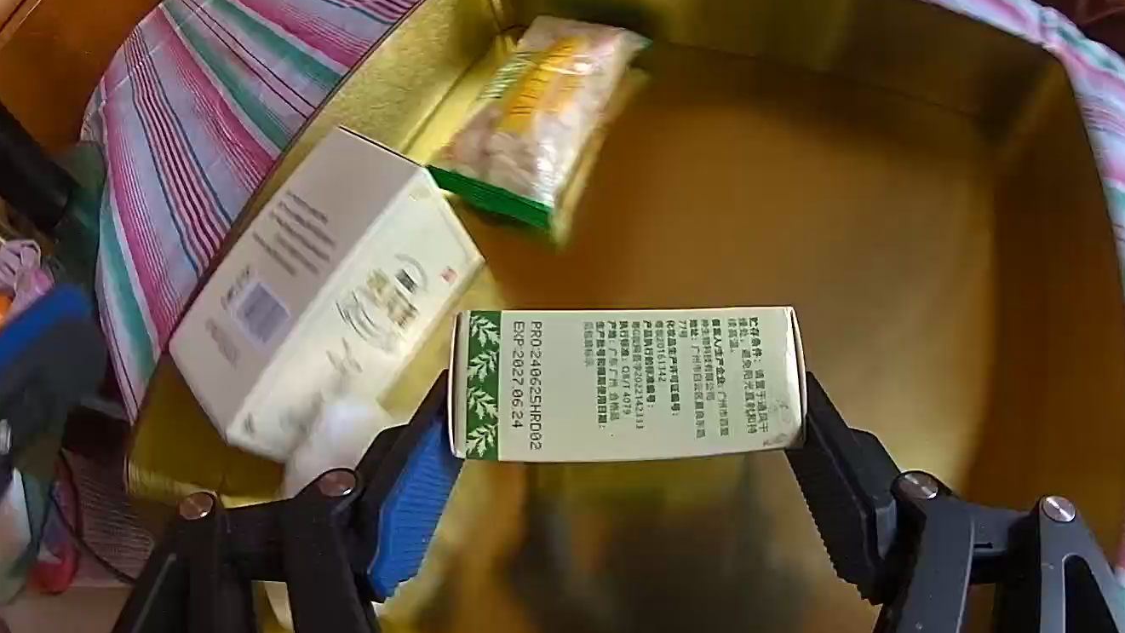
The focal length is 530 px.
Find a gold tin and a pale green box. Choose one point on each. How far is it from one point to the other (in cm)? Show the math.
Gold tin: pixel (1044, 171), depth ≈ 15.9 cm
Pale green box: pixel (627, 384), depth ≈ 9.7 cm
Offset in the image plane ≈ 17.7 cm
Depth offset = 15.9 − 9.7 = 6.2 cm
Total distance = √(offset in the image plane² + depth offset²) = √(17.7² + 6.2²) = 18.8 cm
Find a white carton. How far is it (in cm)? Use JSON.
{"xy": [329, 307], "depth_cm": 12.5}
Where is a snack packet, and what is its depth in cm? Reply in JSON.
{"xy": [542, 120], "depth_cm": 18.6}
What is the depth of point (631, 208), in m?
0.191
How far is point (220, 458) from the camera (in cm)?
13.2
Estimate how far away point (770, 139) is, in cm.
20.1
